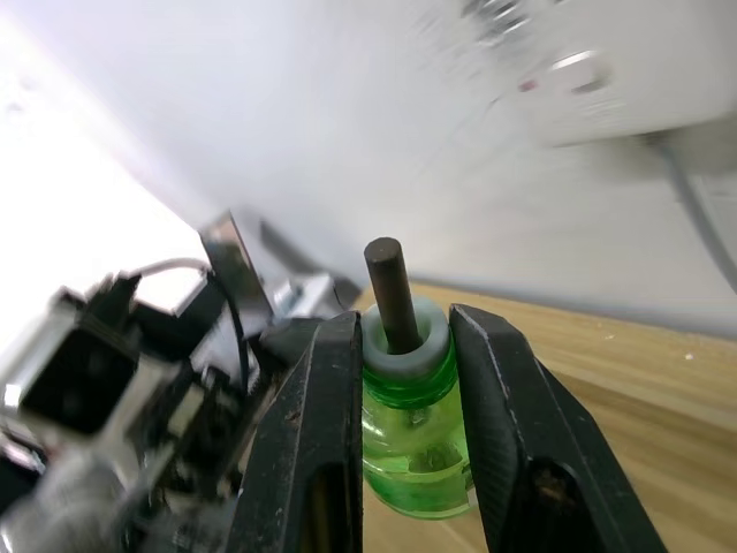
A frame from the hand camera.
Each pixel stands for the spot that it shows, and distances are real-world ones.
**I want to know how far the point at column 580, row 141 is from the point at column 693, row 247.**
That's roughly 10.0 cm.

**Depth comparison between the point at column 580, row 141 and the point at column 650, row 98: which is farther?**
The more distant is the point at column 580, row 141.

**closer one? the point at column 654, row 25 / the point at column 693, row 247**
The closer one is the point at column 654, row 25.

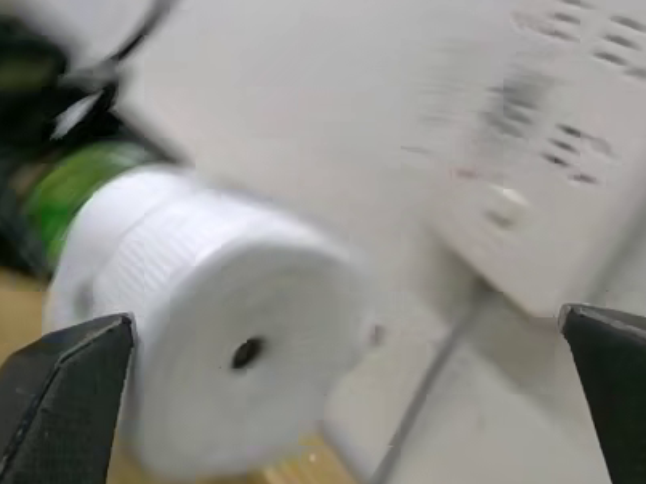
**I want to know how far the point at column 223, row 350 is from the point at column 621, row 212.**
That's roughly 18.8 cm.

**Depth comparison between the point at column 21, row 117 and the point at column 483, row 439: which is farther?**
The more distant is the point at column 483, row 439.

**closer one? the point at column 621, row 212 / the point at column 223, row 350**
The closer one is the point at column 223, row 350.

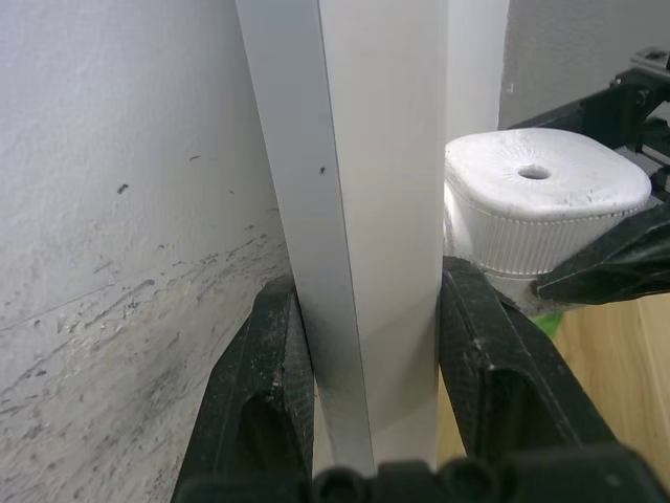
**I want to know how far the point at column 558, row 281 is from the point at column 530, row 266.**
That's roughly 0.8 cm.

**Depth comparison between the point at column 60, row 219 and the point at column 214, row 104: which is farther?**
The more distant is the point at column 214, row 104.

